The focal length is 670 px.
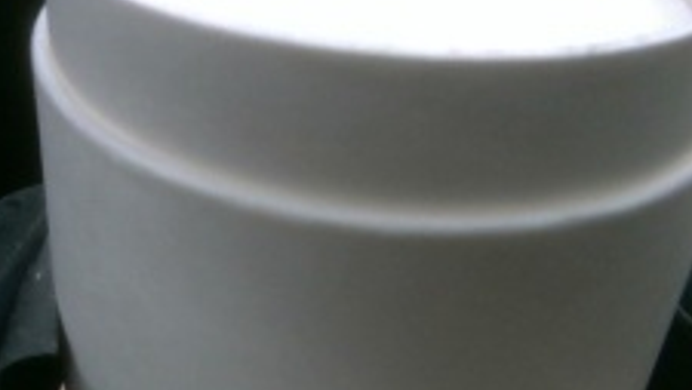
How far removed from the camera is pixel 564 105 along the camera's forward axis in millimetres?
45

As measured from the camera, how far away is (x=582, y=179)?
0.049 meters

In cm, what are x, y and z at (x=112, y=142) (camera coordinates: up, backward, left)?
(0.4, -4.9, 1.8)

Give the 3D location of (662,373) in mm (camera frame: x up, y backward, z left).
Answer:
(-21, -85, -37)

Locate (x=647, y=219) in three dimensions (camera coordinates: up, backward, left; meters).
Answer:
(-0.002, -0.053, -0.022)

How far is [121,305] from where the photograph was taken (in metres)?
0.056

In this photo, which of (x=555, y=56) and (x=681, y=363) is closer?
(x=555, y=56)

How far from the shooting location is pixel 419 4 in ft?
0.230

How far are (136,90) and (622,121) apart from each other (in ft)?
0.110

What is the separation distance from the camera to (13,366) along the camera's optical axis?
0.214 ft

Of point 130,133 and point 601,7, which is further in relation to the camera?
point 601,7

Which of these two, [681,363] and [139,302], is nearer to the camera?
[139,302]

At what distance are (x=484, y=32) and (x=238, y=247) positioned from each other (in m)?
0.034

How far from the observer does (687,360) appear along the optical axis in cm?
8.1

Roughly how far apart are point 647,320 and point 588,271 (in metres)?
0.014

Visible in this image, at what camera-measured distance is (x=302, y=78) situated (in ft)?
0.138

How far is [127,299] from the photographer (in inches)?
2.16

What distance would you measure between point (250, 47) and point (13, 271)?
47 millimetres

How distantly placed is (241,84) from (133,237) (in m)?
0.017

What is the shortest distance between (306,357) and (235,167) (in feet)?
0.053

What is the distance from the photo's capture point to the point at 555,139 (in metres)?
0.046
